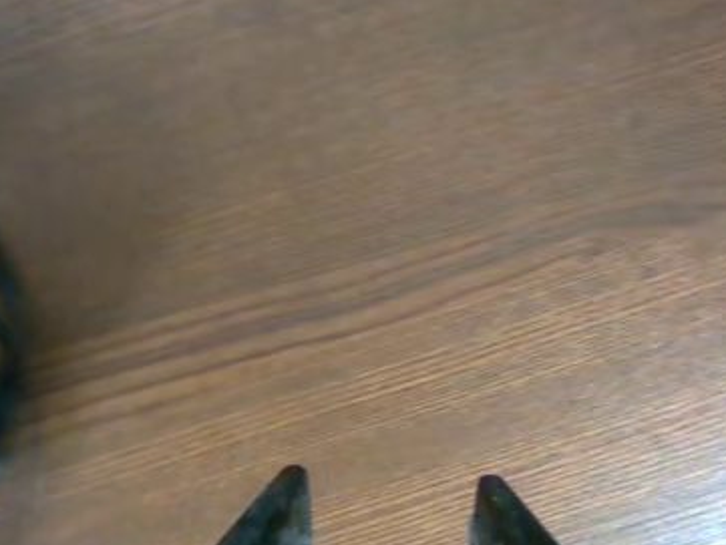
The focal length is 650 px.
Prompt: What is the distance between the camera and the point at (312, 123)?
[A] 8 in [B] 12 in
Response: [B] 12 in

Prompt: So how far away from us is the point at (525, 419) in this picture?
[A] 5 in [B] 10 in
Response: [B] 10 in

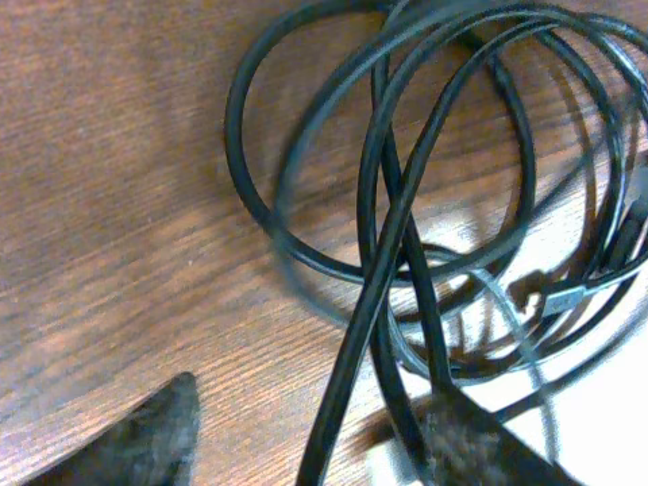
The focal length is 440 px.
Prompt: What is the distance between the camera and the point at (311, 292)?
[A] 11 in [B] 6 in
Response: [B] 6 in

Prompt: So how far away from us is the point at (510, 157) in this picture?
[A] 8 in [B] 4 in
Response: [A] 8 in

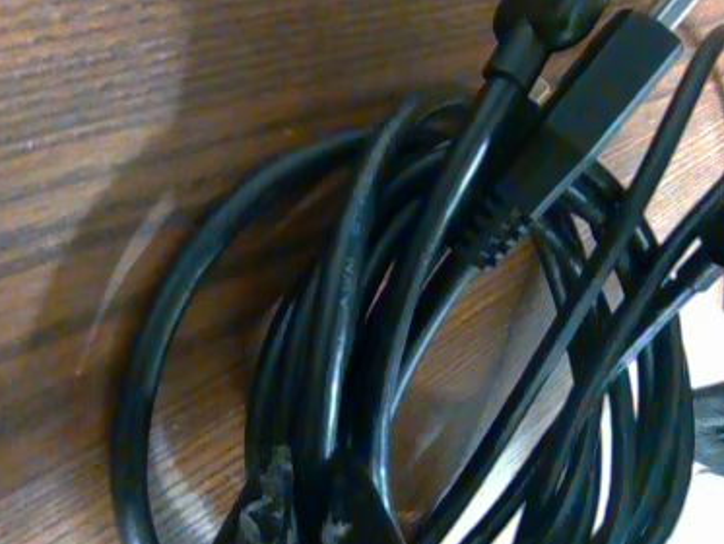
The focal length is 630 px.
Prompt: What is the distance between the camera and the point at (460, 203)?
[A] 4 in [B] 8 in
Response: [A] 4 in

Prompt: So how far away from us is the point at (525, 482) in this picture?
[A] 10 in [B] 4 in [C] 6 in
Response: [C] 6 in

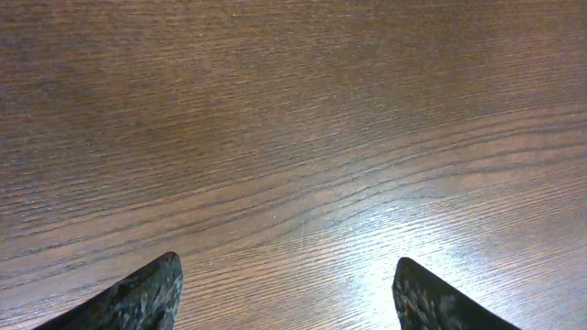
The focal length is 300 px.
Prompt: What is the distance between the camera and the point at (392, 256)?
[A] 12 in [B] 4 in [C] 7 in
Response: [C] 7 in

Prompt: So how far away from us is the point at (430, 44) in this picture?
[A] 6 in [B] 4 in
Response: [A] 6 in

